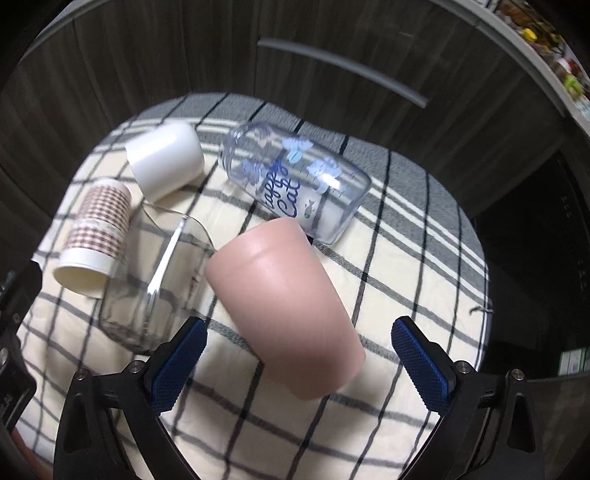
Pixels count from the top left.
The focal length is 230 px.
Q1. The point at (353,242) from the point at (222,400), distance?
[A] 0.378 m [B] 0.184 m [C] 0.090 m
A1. B

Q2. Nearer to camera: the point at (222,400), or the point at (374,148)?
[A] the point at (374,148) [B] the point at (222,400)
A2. B

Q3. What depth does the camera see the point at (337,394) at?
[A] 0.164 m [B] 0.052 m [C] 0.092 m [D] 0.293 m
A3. A

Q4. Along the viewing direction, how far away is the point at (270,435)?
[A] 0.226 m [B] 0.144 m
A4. B

